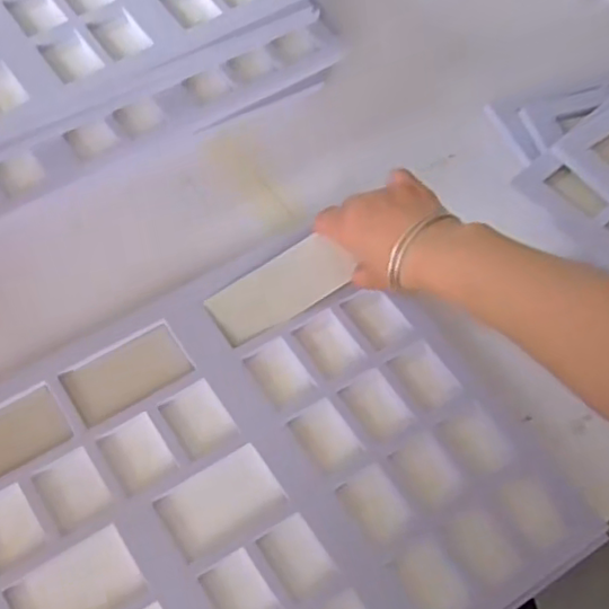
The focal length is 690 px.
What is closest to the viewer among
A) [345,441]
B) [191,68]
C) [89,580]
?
[89,580]

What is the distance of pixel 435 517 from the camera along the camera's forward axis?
53.0 centimetres

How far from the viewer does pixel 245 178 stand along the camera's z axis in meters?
0.688

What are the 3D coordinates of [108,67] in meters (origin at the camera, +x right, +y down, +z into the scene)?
(-0.177, -0.205, 0.629)

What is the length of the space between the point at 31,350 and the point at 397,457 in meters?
0.314

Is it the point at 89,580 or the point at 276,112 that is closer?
the point at 89,580

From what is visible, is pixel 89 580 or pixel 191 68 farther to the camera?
pixel 191 68

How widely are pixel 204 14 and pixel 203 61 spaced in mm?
40

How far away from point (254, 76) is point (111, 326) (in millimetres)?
277

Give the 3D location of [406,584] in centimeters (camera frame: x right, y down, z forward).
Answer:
(7.1, 20.4, 49.3)

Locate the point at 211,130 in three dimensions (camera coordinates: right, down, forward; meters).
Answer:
(-0.092, -0.157, 0.670)

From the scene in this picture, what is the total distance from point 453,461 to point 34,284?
1.237ft

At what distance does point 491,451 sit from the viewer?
56.8 centimetres

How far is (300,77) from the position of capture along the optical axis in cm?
71.2

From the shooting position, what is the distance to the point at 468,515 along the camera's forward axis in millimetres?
537

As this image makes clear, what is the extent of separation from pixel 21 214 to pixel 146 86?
16.6 centimetres

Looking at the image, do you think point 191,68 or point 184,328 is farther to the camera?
point 191,68

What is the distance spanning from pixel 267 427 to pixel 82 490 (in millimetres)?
151

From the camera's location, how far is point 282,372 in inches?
22.42

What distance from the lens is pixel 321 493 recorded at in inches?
20.55

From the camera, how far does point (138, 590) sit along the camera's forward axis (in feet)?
1.502

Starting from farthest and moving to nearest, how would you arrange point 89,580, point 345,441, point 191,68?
point 191,68
point 345,441
point 89,580

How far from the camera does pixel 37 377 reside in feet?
1.761
